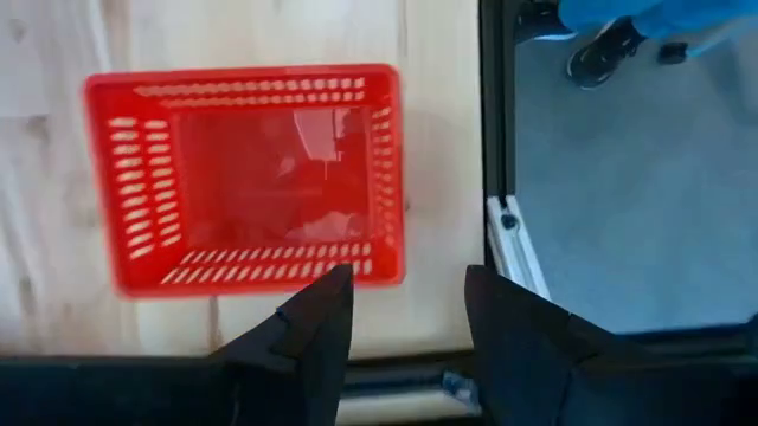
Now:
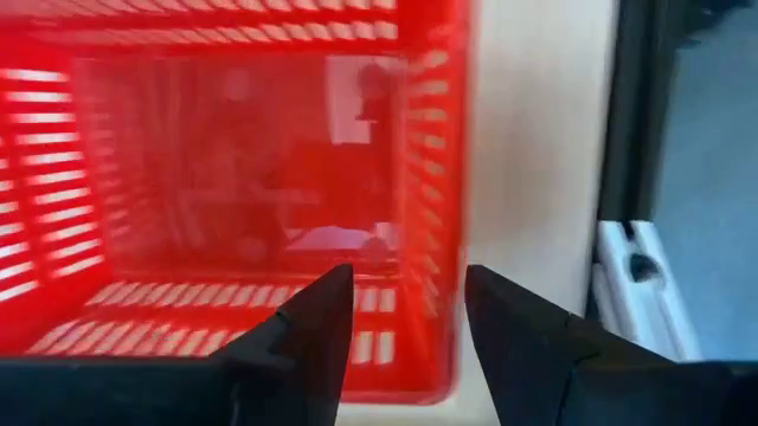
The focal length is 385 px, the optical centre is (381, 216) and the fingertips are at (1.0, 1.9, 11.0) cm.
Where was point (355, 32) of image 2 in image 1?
[342, 95]
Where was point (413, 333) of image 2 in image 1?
[382, 258]
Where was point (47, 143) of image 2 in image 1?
[158, 163]
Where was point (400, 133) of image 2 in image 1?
[367, 151]
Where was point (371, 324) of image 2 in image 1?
[358, 259]
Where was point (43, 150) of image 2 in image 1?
[156, 167]
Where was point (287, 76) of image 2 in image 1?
[304, 121]
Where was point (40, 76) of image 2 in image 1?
[157, 125]
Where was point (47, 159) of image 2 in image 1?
[157, 172]
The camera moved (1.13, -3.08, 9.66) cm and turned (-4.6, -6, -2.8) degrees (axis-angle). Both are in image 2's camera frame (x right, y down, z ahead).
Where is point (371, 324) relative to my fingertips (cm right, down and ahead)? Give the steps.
Same point in image 1: (358, 259)
Lens distortion: small
Corrected for the turn = (358, 259) rotated by (4.6, 6, 2.8) degrees = (397, 228)
Shift in y = 228 - 324 = -96 px
Pixels from centre = 228 - 216 = 12 px
Depth = (focal length · move down - pixels from centre · move ahead) / shift = (385 · (-3.08) - 12 · 9.66) / (-96) = (-1185.8 - 115.92) / (-96) = -1301.72 / (-96) = 13.6 cm
Right of the camera = (x - centre x) · depth / focal length = (371 - 381) · 13.6 / 385 = -0.4 cm
Down from the camera = (y - centre y) · depth / focal length = (324 - 216) · 13.6 / 385 = 3.8 cm
From the fingertips = (right, down, depth) - fingertips = (-0.4, 3.8, 13.6) - (1.0, 1.9, 11.0) = (-1.4, 1.9, 2.6) cm
Between the fingers? no
